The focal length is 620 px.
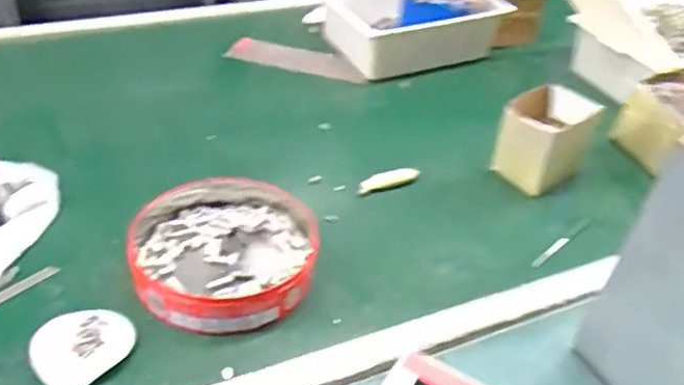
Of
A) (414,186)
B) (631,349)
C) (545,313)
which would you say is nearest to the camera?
(631,349)

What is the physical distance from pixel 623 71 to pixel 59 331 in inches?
41.06

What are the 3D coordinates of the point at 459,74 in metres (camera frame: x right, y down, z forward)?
(0.228, -0.229, 1.219)

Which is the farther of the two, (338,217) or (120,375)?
(338,217)

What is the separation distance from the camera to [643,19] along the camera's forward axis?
3.802 feet

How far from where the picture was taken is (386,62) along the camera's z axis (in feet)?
4.076

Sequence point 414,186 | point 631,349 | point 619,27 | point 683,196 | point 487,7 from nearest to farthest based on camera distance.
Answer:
point 683,196 < point 631,349 < point 414,186 < point 619,27 < point 487,7

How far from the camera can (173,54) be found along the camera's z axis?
1.363 meters

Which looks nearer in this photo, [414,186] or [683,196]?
[683,196]

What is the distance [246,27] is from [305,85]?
0.198 m

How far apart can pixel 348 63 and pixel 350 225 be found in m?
0.523

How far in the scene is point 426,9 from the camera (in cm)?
131.4

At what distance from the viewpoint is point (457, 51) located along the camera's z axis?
1.270 metres

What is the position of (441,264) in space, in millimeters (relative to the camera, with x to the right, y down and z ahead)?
(144, 103, 895)

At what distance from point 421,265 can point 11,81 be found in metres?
1.039

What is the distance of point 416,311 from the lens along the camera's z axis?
835 millimetres

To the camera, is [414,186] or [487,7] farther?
[487,7]

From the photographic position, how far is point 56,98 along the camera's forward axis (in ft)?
4.468

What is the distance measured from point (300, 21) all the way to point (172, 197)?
23.85 inches

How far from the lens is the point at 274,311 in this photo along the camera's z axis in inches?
31.40

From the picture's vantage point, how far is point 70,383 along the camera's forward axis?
2.400 feet

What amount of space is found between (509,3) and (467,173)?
427 millimetres

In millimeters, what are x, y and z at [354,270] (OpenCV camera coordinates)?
(18, 112, 887)
